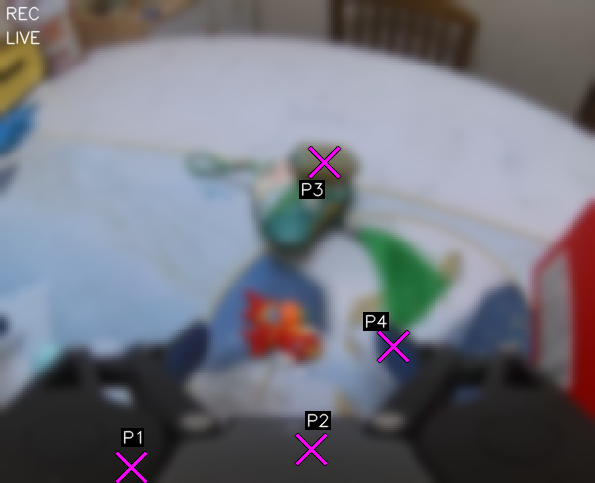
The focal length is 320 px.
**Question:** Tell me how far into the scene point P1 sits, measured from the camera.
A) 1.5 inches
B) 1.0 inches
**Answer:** A

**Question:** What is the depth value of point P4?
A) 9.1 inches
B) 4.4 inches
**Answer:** B

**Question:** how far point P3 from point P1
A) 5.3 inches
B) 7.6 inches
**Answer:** B

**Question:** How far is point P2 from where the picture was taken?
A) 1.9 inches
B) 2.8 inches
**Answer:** A

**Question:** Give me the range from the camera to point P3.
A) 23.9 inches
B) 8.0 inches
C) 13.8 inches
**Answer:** B

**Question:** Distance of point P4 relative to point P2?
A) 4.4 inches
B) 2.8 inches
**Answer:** B

